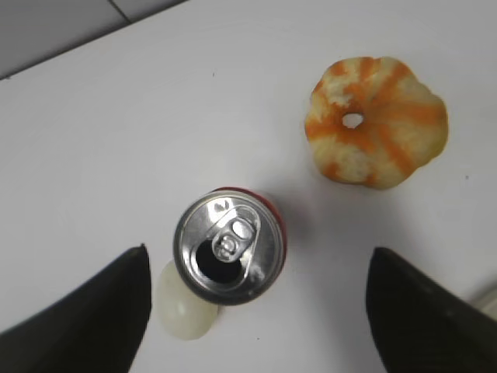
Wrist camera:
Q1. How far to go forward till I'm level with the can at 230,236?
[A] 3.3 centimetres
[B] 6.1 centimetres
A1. [B]

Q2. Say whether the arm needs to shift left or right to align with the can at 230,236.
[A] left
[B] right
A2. [A]

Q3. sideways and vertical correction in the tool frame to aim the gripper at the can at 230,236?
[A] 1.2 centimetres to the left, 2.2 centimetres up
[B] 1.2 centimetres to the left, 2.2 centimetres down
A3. [B]

